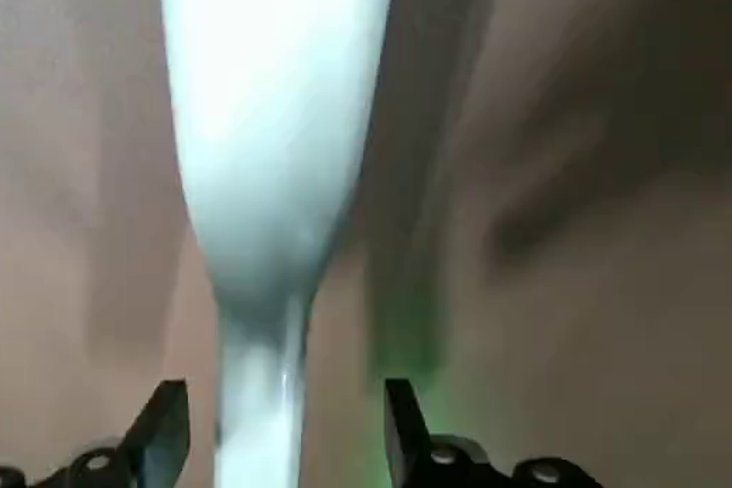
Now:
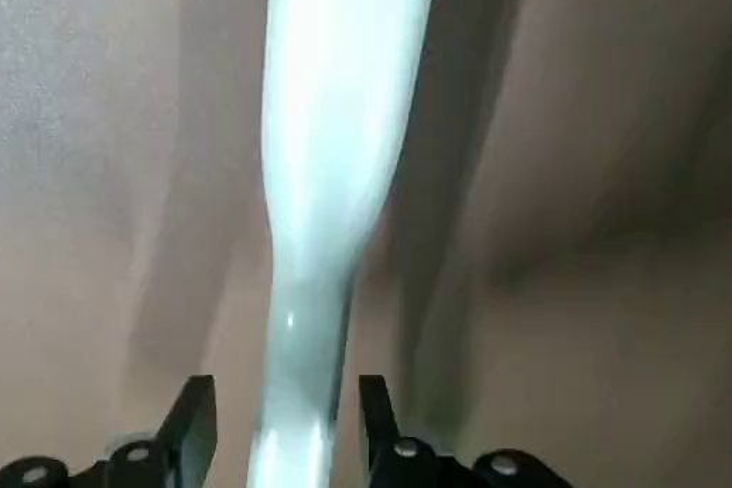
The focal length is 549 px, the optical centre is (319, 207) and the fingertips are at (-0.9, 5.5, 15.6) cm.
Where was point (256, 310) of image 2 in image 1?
[212, 293]
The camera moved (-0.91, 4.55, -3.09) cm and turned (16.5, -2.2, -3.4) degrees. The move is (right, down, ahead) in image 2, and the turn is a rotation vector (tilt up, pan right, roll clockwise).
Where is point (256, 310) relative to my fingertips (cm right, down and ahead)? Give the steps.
In image 1: (212, 293)
Lens distortion: small
Corrected for the turn = (212, 293) rotated by (-16.5, 2.2, 3.4) degrees = (215, 460)
Disparity in y = 460 - 310 = 150 px
Pixels from centre = 460 - 207 = 253 px
Depth = (focal length * move down - pixels from centre * move ahead) / disparity = (549 * 4.55 - 253 * (-3.09)) / 150 = (2497.95 - (-781.77)) / 150 = 3279.72 / 150 = 21.9 cm
Right of the camera = (x - centre x) * depth / focal length = (256 - 319) * 21.9 / 549 = -2.5 cm
Down from the camera = (y - centre y) * depth / focal length = (310 - 207) * 21.9 / 549 = 4.1 cm
Offset = (right, down, depth) - fingertips = (-2.5, 4.1, 21.9) - (-0.9, 5.5, 15.6) = (-1.6, -1.4, 6.3) cm
Would closing now pinch that exact spot? no
